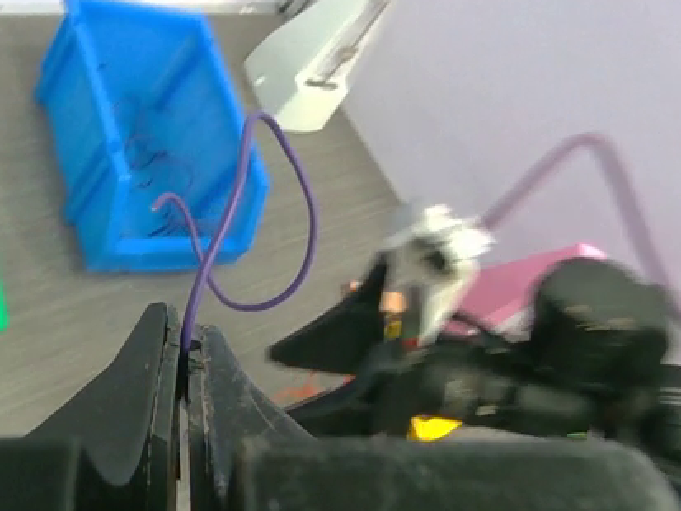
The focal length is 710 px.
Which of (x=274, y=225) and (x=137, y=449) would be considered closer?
(x=137, y=449)

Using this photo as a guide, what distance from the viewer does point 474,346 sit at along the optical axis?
18.11 inches

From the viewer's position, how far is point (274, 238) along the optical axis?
0.772 meters

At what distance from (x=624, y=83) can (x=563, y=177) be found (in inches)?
4.71

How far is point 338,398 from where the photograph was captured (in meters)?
0.429

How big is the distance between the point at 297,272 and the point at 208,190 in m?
0.145

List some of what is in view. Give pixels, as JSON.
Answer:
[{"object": "thin purple cable", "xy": [211, 257]}]

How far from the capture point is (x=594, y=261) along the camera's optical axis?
0.441 meters

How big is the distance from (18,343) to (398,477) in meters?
0.556

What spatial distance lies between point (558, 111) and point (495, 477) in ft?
2.903

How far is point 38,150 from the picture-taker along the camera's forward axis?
0.624 meters

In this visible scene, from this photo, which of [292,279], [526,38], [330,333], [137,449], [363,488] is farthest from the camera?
[526,38]

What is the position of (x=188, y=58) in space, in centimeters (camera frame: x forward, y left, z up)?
(69.9, 15.2, 19.8)

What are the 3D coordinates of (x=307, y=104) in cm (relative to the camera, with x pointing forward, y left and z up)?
(85.9, 4.2, 18.1)

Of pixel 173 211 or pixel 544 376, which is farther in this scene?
pixel 173 211

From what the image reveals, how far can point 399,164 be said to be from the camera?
3.298 ft

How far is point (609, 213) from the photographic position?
0.864m

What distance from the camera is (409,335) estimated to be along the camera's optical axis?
437mm
